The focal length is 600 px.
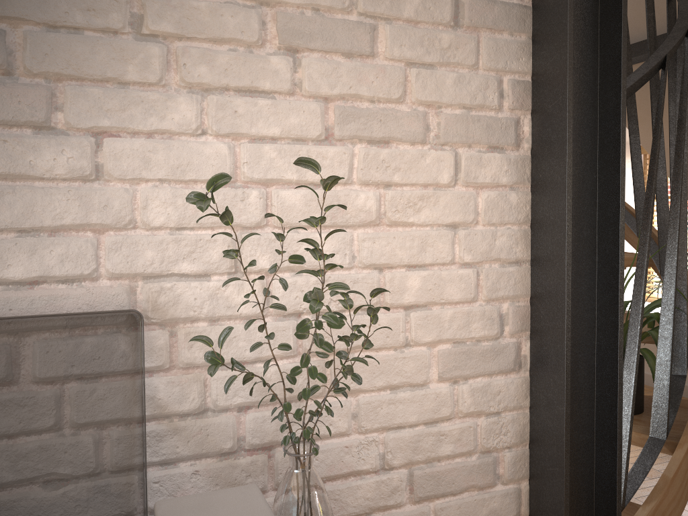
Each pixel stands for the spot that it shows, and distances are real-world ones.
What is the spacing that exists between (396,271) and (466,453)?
37 cm

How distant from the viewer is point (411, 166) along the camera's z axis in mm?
1047

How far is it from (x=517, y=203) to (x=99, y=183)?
0.74 m

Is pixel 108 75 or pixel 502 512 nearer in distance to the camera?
pixel 108 75

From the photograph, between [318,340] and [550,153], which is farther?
[550,153]

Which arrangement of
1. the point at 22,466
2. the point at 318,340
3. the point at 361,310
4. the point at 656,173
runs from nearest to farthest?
the point at 318,340 → the point at 22,466 → the point at 361,310 → the point at 656,173

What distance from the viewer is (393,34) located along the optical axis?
103 cm

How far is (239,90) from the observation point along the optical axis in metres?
0.93

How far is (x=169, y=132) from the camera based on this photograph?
0.89 m

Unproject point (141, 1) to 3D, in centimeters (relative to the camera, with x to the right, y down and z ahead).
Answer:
(-30, -34, 87)

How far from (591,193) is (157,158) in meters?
0.80

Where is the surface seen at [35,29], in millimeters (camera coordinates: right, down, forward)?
(-427, -281, 823)

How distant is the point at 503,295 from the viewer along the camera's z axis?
1.13m

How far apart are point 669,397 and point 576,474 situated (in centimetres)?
64

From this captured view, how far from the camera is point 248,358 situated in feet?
3.11

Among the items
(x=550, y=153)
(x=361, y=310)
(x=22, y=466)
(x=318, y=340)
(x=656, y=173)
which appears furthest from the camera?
(x=656, y=173)

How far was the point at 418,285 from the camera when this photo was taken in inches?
41.6

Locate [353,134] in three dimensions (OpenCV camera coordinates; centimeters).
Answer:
(2, -17, 100)

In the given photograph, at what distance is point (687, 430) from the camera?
5.32 feet

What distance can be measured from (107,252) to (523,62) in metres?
0.81

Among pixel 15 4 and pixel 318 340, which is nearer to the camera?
pixel 318 340

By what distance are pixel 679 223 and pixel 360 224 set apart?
44.2 inches

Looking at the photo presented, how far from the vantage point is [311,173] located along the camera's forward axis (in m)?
0.98
